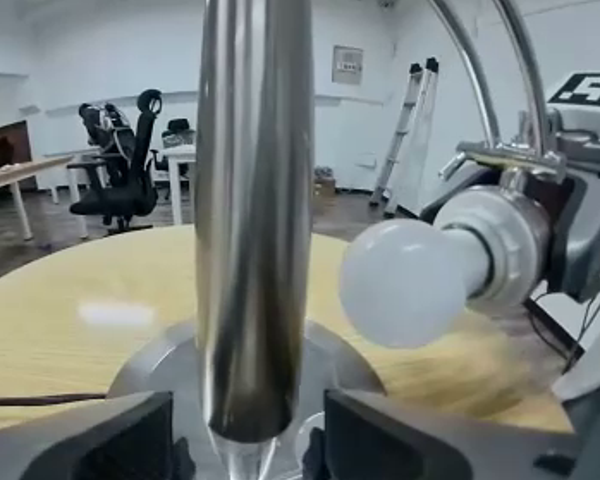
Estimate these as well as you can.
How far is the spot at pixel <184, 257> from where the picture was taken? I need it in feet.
1.0
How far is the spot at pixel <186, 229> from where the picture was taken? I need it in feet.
1.2
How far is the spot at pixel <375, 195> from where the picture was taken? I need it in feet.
11.7
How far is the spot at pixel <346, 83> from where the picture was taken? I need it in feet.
11.9
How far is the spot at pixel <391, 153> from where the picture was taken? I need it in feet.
10.8
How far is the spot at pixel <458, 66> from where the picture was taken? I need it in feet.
7.7
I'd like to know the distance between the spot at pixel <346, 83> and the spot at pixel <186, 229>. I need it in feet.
13.3
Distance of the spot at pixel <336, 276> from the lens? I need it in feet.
1.0
